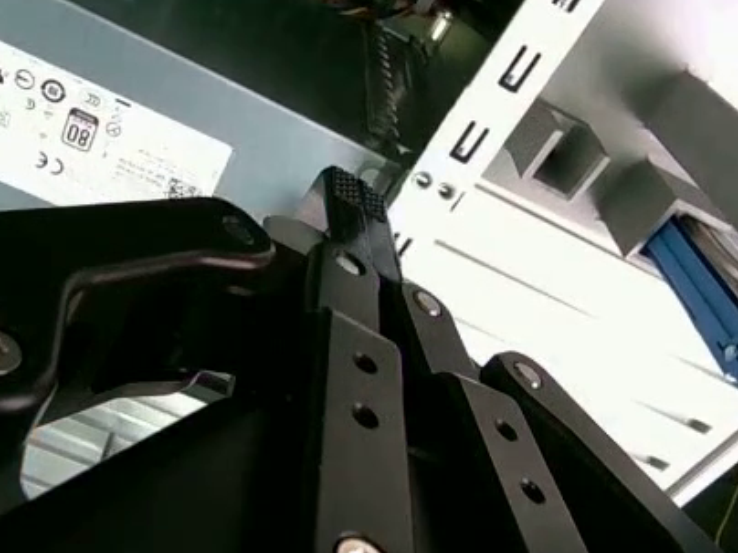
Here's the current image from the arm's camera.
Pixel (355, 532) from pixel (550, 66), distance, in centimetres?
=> It's about 14.2 centimetres.
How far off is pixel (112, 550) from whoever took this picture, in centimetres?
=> I'd estimate 6.2 centimetres.
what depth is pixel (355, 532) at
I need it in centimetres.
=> It's roughly 6.8 centimetres from the lens.
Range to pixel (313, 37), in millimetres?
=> Maybe 264 millimetres.
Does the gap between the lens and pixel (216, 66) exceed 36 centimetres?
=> Nope
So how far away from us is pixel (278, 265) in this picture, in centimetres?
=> The depth is 11.6 centimetres.
